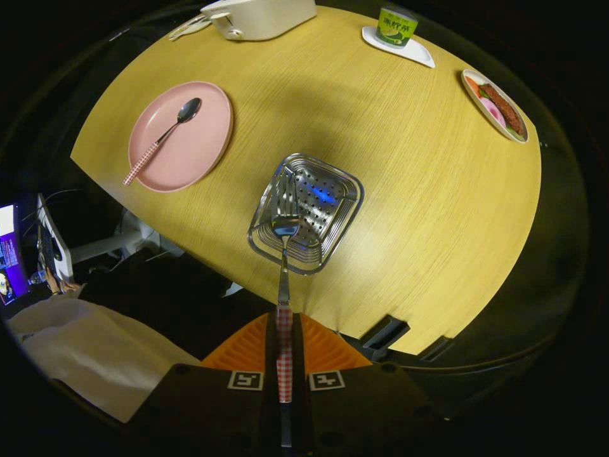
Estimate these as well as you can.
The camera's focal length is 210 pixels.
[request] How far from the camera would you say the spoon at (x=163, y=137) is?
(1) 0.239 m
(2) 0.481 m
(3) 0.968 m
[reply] 1
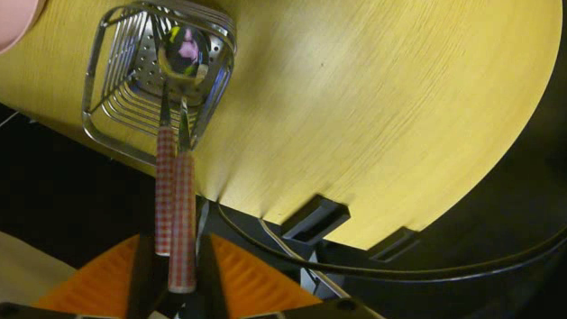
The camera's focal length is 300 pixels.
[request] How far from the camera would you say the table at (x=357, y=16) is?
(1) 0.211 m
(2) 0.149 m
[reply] 1
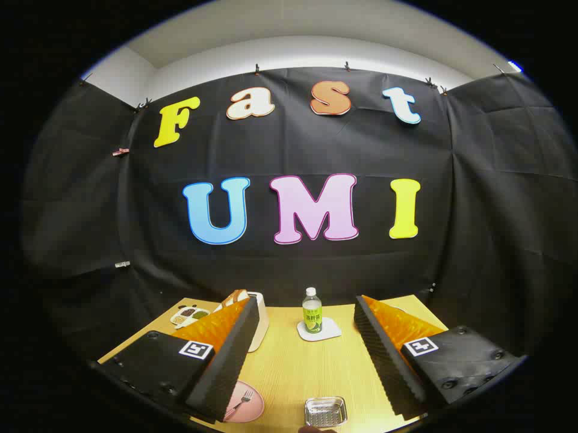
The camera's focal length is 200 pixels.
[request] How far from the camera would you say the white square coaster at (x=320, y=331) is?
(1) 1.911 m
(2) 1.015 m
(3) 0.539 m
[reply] 3
